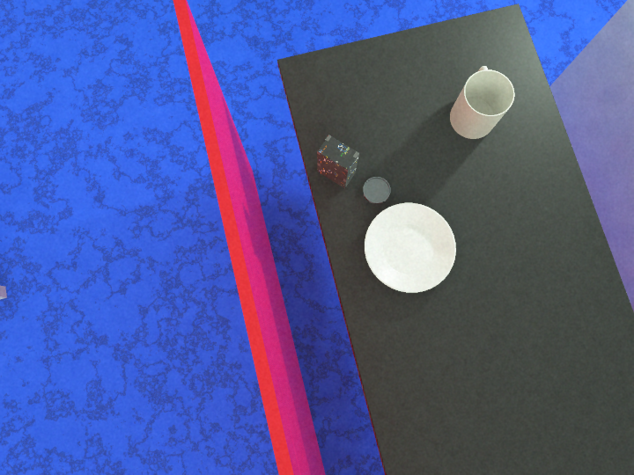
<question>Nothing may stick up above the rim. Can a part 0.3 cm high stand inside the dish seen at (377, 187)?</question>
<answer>Yep</answer>
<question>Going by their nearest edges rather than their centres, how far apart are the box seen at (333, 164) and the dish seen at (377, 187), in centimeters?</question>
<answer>2.9 cm</answer>
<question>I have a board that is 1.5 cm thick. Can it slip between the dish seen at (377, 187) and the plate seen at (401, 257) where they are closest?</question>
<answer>Yep</answer>
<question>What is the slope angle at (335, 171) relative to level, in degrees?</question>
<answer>90°</answer>
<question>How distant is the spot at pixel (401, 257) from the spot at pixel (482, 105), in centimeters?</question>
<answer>37.1 cm</answer>
